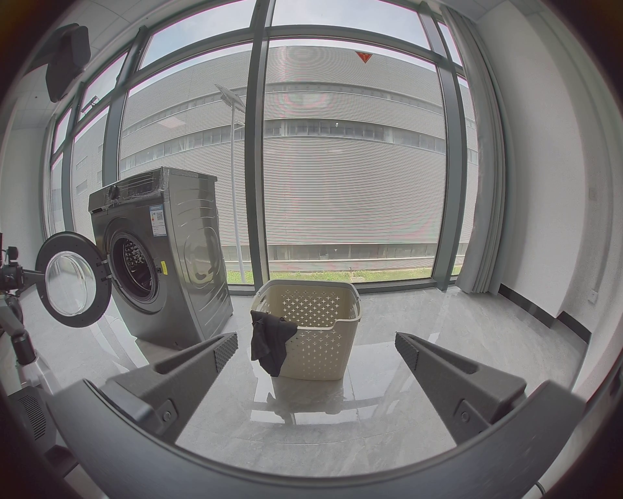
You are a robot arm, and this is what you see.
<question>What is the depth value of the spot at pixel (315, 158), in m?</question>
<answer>about 1.010 m</answer>
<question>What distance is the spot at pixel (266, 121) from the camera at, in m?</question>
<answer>about 0.911 m</answer>
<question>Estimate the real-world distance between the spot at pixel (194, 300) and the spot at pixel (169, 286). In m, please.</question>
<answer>about 0.122 m</answer>
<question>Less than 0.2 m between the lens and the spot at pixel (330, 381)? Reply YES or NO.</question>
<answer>NO</answer>
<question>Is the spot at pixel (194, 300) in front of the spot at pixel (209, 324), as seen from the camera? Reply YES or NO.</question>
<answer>YES</answer>
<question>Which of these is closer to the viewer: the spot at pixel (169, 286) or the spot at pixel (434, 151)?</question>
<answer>the spot at pixel (169, 286)</answer>
